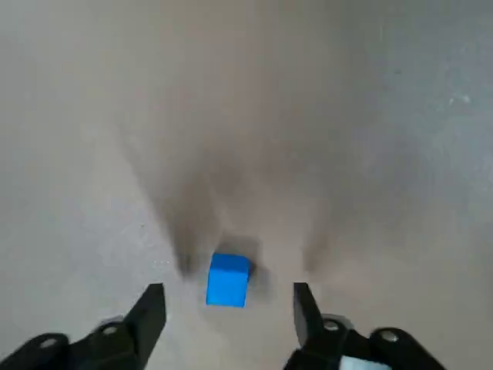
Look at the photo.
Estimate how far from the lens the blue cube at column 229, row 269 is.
15.3 cm
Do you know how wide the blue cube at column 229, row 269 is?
2.0 cm
